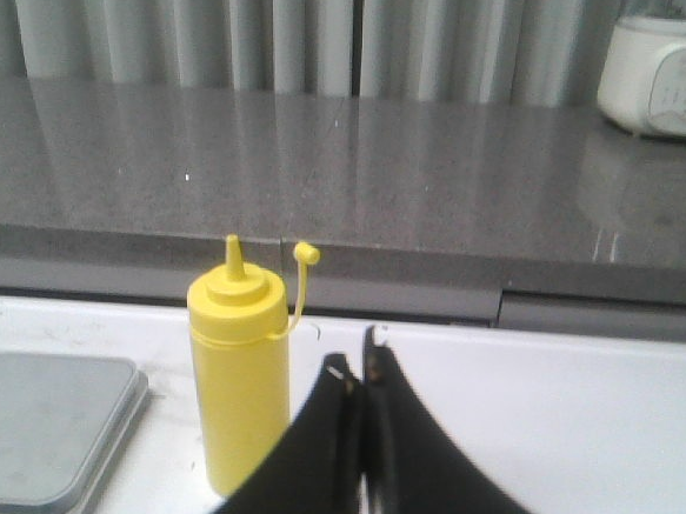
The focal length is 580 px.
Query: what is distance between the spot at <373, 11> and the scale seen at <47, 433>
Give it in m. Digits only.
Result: 0.896
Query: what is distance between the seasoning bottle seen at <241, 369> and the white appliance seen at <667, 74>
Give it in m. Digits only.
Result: 0.795
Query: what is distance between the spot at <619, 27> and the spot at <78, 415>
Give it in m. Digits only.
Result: 0.960
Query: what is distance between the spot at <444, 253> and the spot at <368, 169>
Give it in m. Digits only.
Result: 0.235
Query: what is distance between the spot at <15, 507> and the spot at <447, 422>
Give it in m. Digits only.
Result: 0.319
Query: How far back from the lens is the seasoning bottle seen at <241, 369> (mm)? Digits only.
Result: 359
